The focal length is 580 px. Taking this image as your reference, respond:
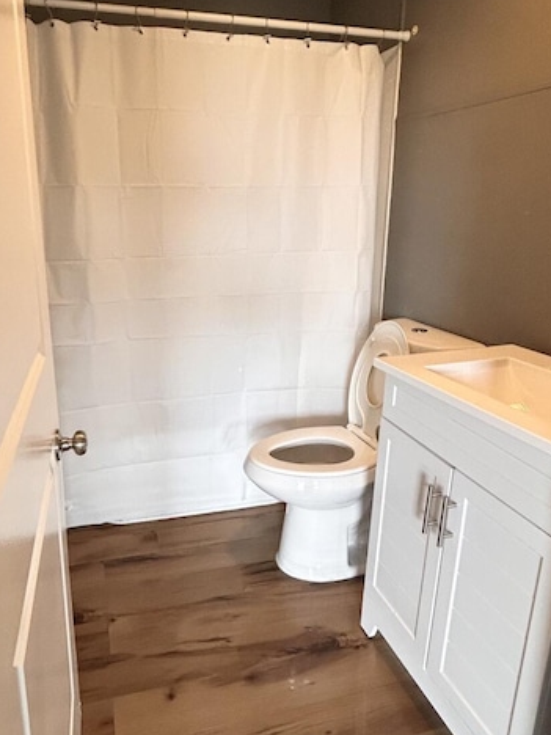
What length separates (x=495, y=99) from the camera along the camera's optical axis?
1851mm

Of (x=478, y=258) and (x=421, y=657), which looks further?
(x=478, y=258)

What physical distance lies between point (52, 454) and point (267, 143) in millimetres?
1565

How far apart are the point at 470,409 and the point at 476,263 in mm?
837

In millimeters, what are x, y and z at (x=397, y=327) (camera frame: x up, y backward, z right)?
(155, -2205, 449)

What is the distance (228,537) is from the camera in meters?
2.36

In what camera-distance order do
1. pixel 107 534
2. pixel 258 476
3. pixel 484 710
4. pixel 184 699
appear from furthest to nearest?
1. pixel 107 534
2. pixel 258 476
3. pixel 184 699
4. pixel 484 710

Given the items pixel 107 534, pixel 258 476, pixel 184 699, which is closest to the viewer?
pixel 184 699

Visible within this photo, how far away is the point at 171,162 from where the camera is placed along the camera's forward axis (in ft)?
6.81

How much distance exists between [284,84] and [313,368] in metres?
1.14

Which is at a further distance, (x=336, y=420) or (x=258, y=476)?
(x=336, y=420)

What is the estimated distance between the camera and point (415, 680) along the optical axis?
167 centimetres

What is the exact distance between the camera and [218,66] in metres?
2.05

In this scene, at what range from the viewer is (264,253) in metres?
2.31

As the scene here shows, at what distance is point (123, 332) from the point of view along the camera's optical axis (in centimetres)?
219

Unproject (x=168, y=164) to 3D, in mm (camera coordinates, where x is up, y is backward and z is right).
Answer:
(750, -2073, -397)

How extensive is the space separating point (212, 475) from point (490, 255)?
1.40 metres

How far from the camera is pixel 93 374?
2.20 meters

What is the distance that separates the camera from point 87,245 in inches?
80.7

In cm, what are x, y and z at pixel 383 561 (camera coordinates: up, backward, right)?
(-55, -173, 30)

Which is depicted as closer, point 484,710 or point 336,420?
point 484,710

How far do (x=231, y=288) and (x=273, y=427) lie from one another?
642 mm

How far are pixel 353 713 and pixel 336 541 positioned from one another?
1.91 ft
